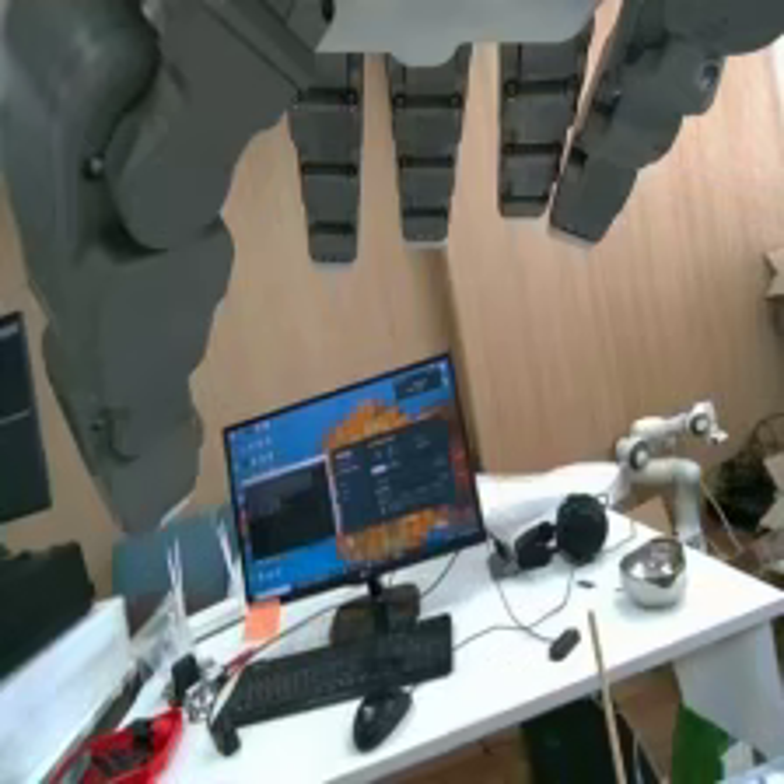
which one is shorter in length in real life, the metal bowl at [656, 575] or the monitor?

The metal bowl.

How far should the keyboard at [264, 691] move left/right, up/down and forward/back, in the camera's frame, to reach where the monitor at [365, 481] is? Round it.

0.18 metres to the right, then 0.27 metres up, then 0.17 metres forward.

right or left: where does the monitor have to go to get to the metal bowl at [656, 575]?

Right.

